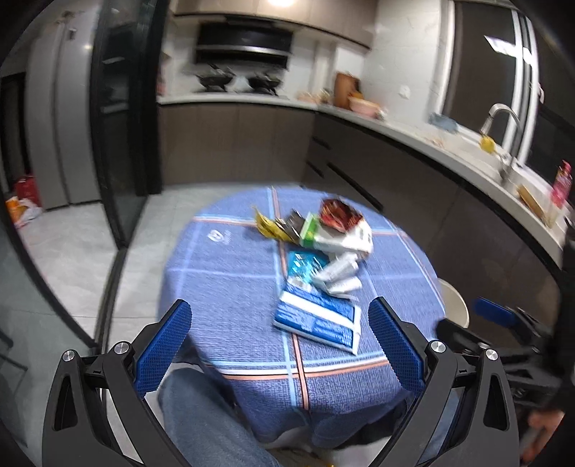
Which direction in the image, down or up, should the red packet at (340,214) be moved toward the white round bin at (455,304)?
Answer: Down
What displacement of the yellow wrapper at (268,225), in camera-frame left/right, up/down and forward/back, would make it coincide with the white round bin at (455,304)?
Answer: 56.6 cm right / 22.7 cm down / 8.9 cm forward
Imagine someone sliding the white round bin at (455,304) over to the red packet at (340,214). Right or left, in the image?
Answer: Left
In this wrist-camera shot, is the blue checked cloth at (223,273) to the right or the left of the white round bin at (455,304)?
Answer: Left
